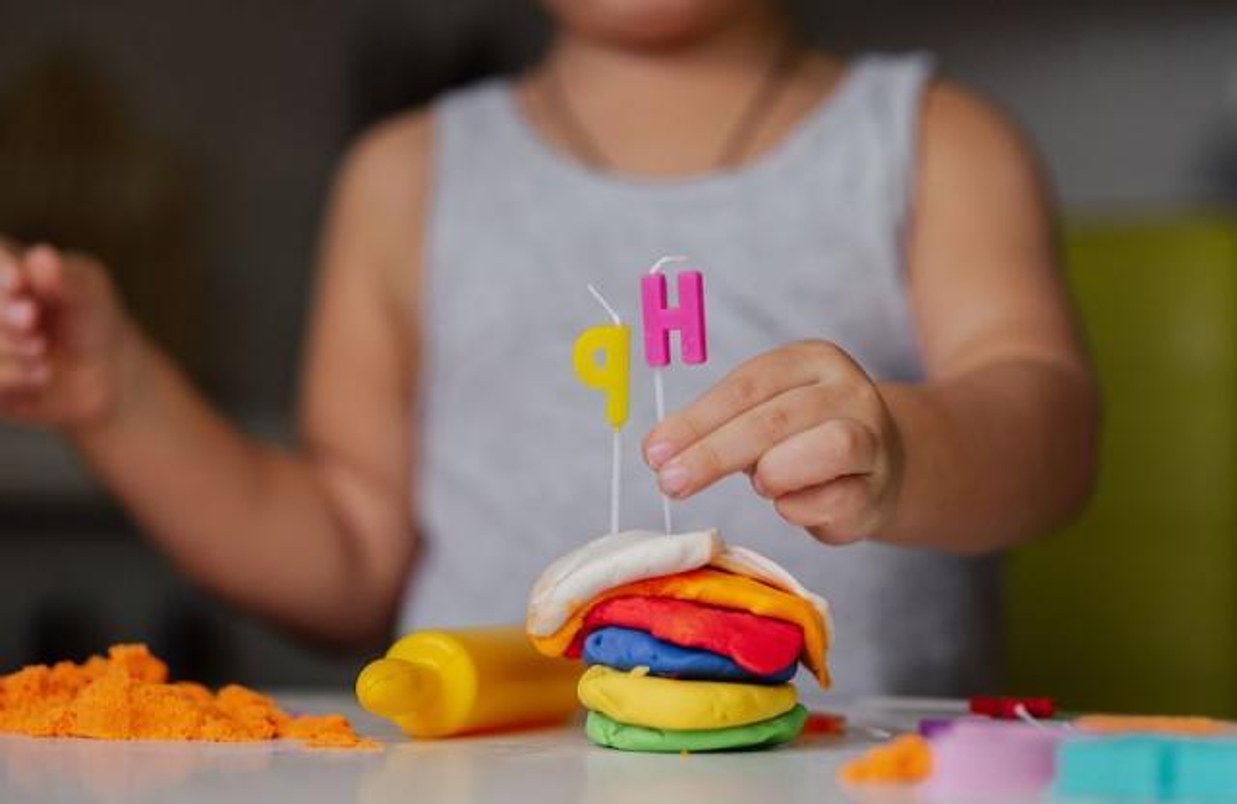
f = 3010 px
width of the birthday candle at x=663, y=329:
2 cm
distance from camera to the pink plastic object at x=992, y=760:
82 cm
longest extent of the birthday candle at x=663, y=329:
9 cm
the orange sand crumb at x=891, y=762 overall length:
3 cm
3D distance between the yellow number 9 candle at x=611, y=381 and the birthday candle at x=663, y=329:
3 cm
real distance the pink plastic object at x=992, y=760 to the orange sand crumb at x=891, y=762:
3 cm
